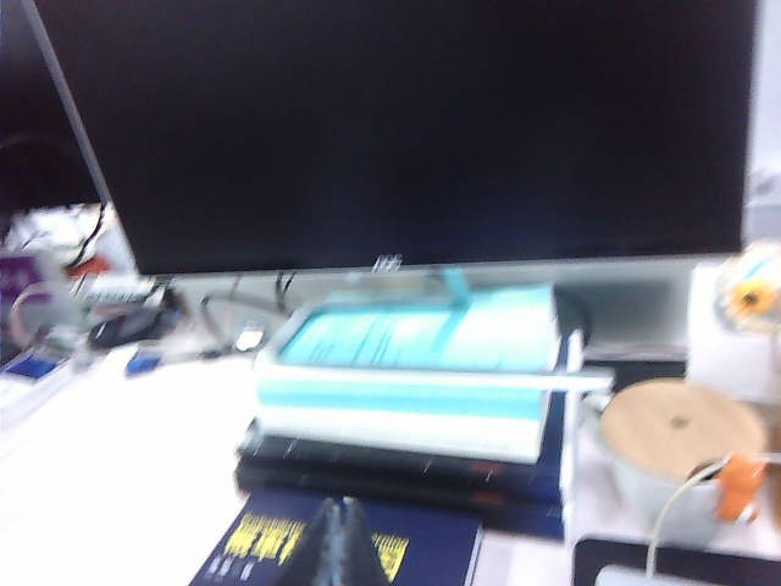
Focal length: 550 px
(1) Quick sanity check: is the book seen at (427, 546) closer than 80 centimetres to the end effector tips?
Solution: yes
